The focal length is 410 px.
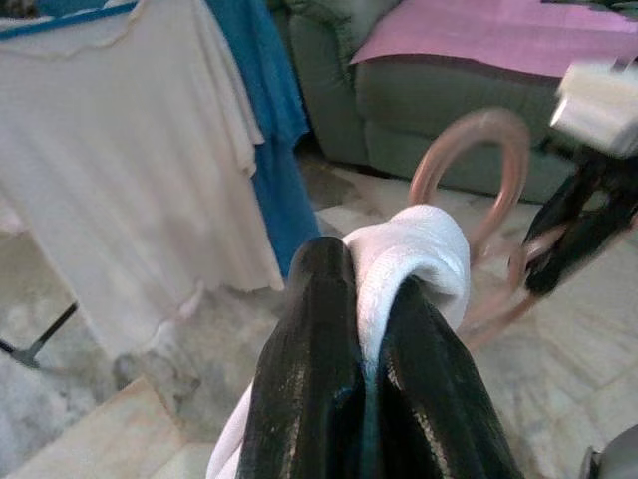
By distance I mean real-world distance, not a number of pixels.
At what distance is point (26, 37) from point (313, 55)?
2.234 ft

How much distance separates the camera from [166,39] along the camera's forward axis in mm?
556

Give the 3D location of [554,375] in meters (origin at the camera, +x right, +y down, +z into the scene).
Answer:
(0.479, 0.281, 0.814)

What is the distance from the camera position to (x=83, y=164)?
2.006 ft

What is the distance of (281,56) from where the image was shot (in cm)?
64.7

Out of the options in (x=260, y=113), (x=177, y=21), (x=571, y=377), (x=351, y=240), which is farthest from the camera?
(x=571, y=377)

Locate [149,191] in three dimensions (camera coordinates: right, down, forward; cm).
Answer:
(-29.4, -8.1, 67.6)

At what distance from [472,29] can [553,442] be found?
852 millimetres

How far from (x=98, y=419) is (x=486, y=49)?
3.718 feet

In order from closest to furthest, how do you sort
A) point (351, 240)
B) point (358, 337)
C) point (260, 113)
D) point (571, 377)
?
point (358, 337) < point (351, 240) < point (260, 113) < point (571, 377)

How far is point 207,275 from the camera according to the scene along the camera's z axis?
2.708 ft

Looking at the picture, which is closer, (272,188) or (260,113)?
(260,113)

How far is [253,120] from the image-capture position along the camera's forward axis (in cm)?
67.1

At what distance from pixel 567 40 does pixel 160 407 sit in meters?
1.154

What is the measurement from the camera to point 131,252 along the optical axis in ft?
2.359

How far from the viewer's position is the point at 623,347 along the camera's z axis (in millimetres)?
841

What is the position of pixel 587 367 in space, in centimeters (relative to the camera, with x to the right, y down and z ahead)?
(55.1, 26.7, 82.0)

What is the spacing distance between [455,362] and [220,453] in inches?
2.40

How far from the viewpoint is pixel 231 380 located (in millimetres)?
865

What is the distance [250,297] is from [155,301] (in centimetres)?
26.2

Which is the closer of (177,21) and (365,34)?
(177,21)

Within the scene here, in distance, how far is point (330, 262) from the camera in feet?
0.253

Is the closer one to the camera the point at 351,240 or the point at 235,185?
the point at 351,240
